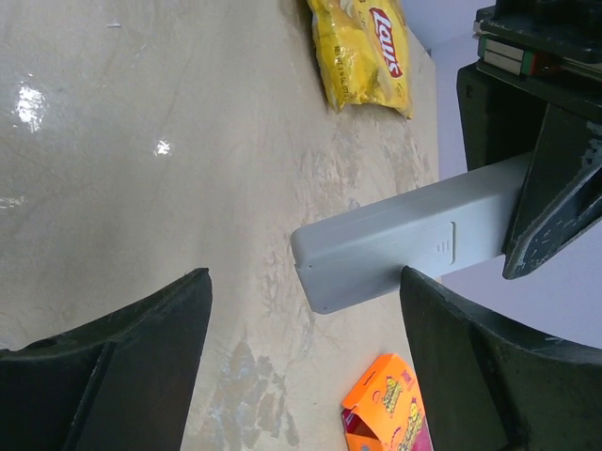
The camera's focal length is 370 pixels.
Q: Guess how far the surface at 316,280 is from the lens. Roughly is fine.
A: 14 centimeters
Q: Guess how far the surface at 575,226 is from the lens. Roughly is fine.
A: 14 centimeters
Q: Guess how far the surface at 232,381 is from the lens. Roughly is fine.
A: 27 centimeters
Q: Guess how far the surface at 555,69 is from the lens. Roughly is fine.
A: 11 centimeters
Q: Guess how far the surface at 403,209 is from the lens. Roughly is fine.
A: 14 centimeters
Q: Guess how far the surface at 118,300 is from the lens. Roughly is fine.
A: 21 centimeters
